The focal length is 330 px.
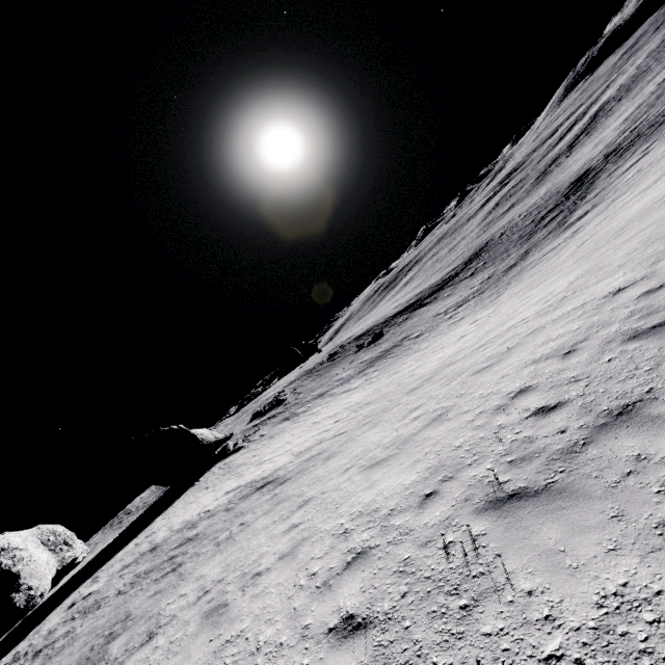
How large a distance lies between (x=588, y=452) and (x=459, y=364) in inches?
326

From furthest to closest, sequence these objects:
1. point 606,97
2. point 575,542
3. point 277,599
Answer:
point 606,97 > point 277,599 > point 575,542

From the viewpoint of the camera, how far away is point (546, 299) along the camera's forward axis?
1270cm

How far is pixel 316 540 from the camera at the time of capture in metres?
6.18

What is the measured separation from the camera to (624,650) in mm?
2248

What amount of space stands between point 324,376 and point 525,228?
28.9 meters

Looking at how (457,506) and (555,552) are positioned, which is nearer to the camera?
(555,552)

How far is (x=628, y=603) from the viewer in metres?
2.47

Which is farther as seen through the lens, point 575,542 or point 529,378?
point 529,378

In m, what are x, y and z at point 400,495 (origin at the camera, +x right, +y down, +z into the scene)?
(1.17, 2.79, 5.70)

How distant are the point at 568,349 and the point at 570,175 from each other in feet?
149

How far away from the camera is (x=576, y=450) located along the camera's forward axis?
13.8ft

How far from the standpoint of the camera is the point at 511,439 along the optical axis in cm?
523

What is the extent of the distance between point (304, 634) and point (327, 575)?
2.75 ft

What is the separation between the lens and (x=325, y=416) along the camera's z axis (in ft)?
73.3

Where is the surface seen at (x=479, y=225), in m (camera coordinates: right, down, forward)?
(29.54, -21.40, 66.81)

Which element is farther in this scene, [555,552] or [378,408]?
[378,408]

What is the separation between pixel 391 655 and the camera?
10.5 ft

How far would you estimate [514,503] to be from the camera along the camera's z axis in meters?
4.00

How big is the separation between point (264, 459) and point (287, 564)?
1492 centimetres

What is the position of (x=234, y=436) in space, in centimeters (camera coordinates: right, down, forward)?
(-1052, 1119, 3562)

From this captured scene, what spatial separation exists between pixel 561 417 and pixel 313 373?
41.3m

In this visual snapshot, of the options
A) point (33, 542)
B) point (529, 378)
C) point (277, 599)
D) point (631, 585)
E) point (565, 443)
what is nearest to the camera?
point (631, 585)
